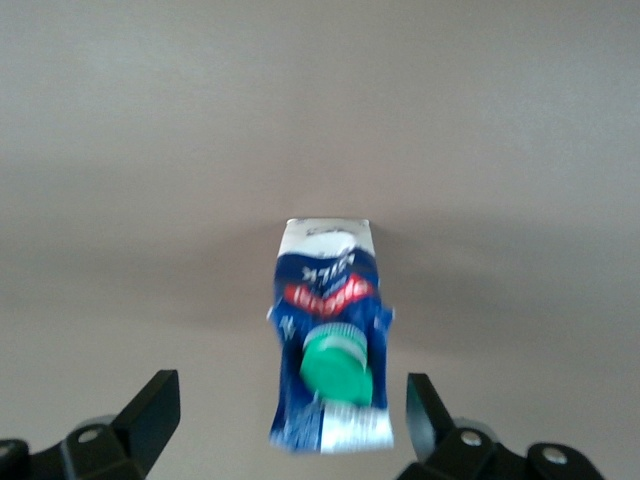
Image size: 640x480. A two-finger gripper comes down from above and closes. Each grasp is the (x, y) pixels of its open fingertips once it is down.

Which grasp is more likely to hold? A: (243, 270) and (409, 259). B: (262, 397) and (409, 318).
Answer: B

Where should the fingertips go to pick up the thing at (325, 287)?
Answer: [[260, 353], [407, 343]]

